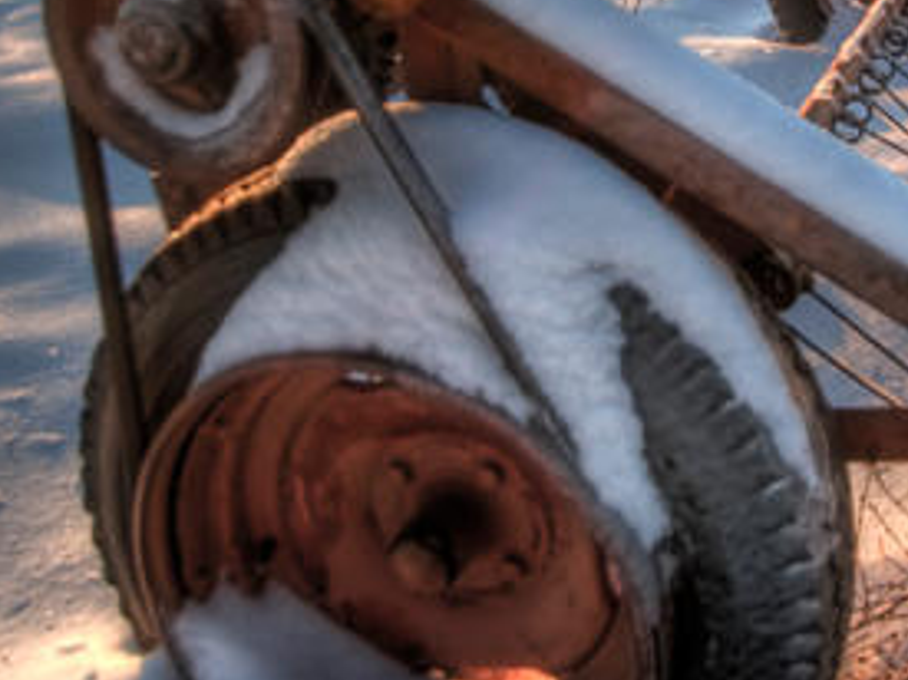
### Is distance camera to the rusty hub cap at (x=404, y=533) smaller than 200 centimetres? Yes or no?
Yes.

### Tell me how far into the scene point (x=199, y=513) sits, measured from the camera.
Around 91.1 centimetres.

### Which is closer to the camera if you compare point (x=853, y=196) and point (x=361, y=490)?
Point (x=853, y=196).

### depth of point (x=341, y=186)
Around 87.0 centimetres.

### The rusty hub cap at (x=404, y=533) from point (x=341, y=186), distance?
Around 22.8 centimetres.

